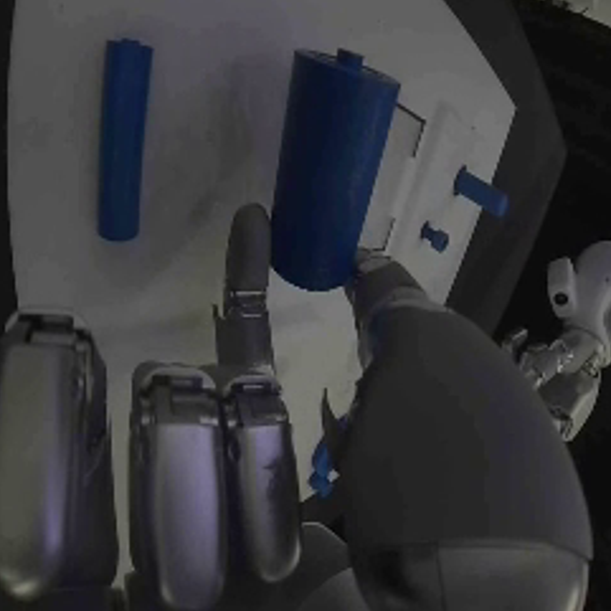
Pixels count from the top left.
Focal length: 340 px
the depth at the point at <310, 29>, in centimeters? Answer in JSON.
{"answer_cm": 13}
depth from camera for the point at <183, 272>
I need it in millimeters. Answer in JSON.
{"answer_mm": 143}
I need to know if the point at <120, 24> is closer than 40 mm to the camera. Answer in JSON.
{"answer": false}
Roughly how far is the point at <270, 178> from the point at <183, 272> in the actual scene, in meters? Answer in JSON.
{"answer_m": 0.05}
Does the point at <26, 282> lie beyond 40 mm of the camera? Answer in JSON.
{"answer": true}
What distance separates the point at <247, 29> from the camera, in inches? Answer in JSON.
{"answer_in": 5}
